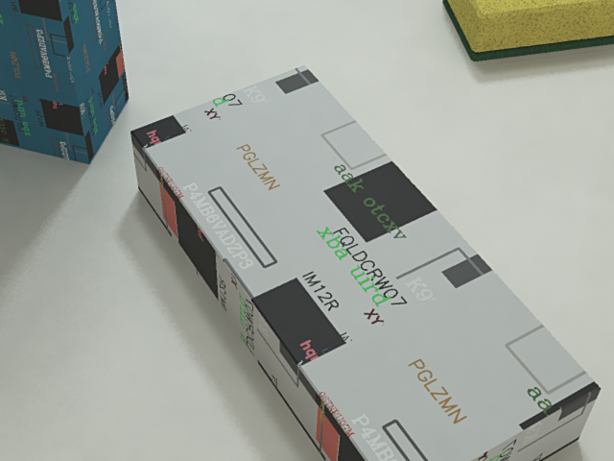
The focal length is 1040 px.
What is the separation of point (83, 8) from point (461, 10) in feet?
0.76

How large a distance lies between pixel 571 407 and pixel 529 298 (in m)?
0.09

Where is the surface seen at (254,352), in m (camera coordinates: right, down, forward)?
(-0.024, 0.055, 0.470)

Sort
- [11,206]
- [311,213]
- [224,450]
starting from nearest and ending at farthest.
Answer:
[224,450] < [311,213] < [11,206]

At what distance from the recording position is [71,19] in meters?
0.49

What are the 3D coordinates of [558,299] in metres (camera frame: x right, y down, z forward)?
(0.121, 0.033, 0.502)

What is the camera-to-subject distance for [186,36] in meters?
0.62

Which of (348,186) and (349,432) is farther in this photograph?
(348,186)

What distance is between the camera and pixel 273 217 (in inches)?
18.66

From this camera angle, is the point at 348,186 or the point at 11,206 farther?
the point at 11,206

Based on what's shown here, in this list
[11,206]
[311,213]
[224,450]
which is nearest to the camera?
[224,450]

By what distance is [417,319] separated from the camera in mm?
439

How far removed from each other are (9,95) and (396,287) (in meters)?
0.23

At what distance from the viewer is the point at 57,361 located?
471 millimetres

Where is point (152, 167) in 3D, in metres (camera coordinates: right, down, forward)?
(-0.074, -0.030, 0.500)

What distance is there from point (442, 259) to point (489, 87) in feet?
0.57

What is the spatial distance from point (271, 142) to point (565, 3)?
20.9cm

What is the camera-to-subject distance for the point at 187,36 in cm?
62.4

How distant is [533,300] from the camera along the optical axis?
0.50 m

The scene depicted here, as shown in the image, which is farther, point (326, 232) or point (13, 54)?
point (13, 54)

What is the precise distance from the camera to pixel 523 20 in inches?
23.53

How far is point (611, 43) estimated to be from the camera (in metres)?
0.63

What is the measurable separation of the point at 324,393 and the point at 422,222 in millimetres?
102
